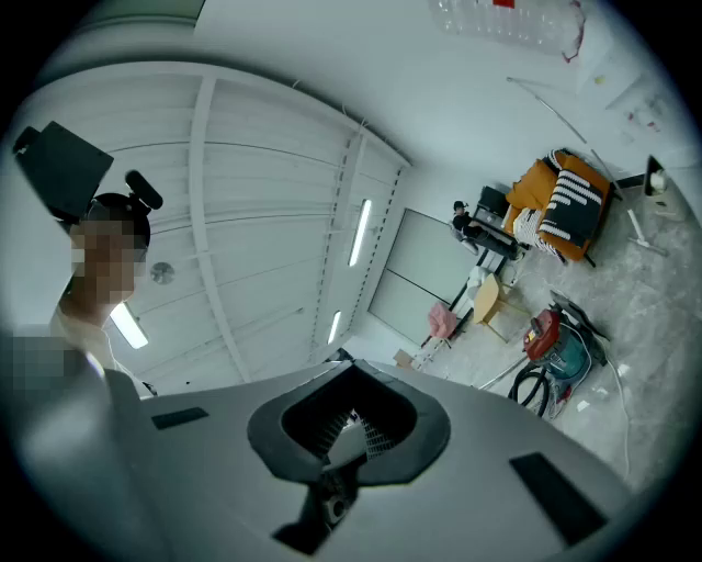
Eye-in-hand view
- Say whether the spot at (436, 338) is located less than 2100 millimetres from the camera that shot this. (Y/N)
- N
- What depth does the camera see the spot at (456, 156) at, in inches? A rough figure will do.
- 72 inches
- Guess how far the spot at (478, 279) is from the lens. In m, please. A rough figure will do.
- 2.79 metres
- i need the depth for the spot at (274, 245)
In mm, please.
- 1995 millimetres
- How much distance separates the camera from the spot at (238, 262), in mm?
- 1696 millimetres
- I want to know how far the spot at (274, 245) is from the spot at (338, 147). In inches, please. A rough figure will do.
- 63 inches
